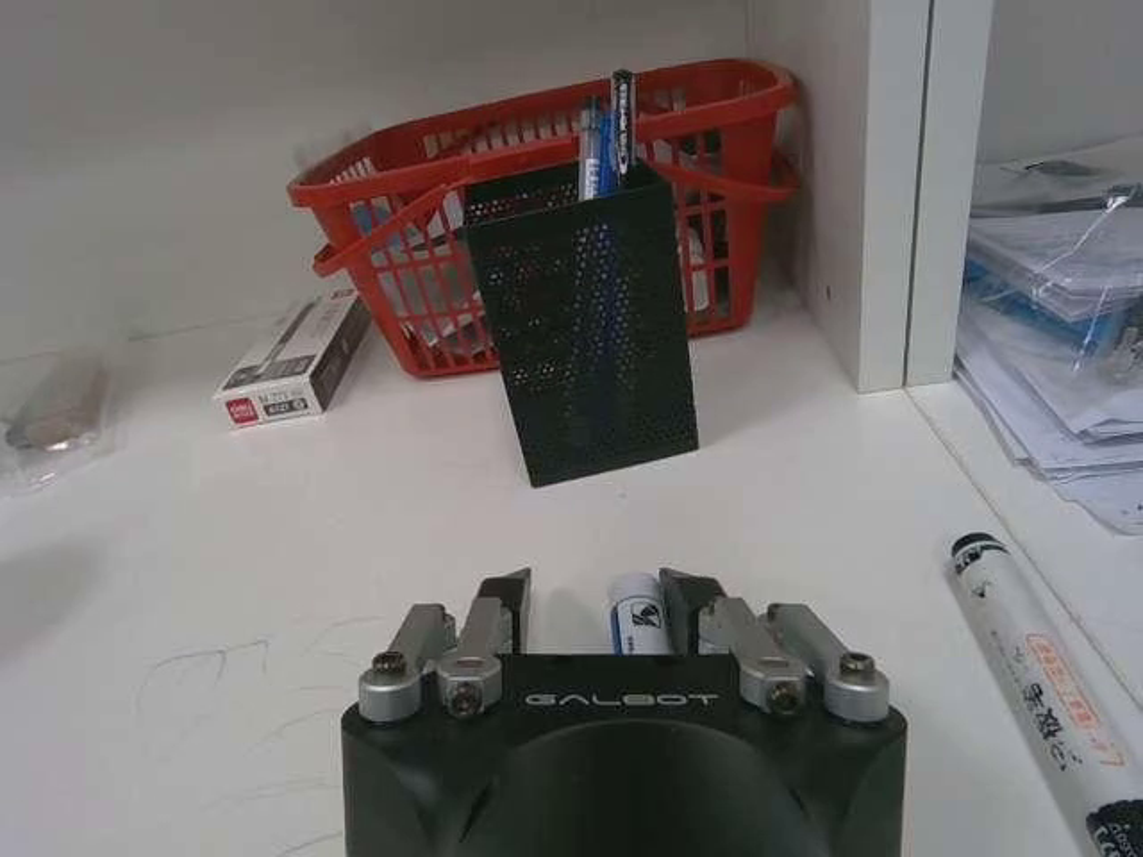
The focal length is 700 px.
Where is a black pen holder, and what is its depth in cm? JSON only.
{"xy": [590, 331], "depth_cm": 25.7}
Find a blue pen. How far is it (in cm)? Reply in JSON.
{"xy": [634, 615], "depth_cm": 20.4}
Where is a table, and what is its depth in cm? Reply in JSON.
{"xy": [215, 572], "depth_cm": 28.4}
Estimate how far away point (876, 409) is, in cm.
28.8
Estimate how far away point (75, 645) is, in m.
0.26
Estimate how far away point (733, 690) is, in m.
0.13
